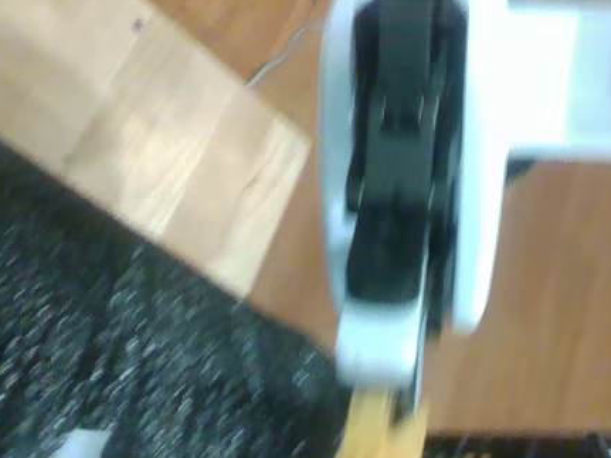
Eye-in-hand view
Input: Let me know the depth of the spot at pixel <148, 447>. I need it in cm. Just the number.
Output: 50.5
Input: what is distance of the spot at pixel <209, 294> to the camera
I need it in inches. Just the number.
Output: 21.0
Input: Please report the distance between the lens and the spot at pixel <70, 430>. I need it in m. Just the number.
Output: 0.482
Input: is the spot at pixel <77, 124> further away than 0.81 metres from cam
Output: Nope
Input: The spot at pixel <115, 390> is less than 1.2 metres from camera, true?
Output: Yep
